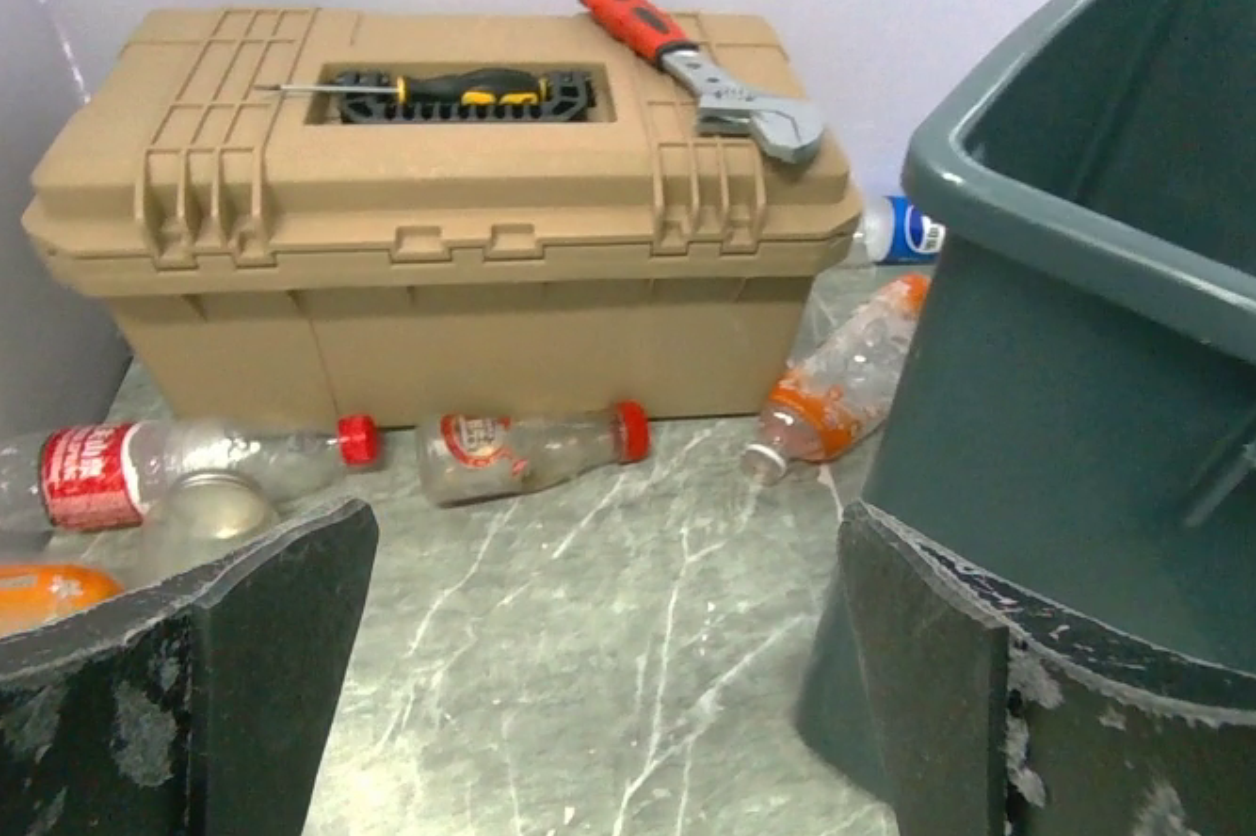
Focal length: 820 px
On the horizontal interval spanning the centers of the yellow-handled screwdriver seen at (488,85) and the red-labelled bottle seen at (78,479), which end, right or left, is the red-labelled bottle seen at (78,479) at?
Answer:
Left.
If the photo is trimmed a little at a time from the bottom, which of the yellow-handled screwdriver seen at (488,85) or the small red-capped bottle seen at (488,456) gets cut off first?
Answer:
The small red-capped bottle.
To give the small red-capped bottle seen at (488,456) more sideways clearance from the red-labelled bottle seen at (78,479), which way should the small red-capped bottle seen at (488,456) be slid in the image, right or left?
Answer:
Right.
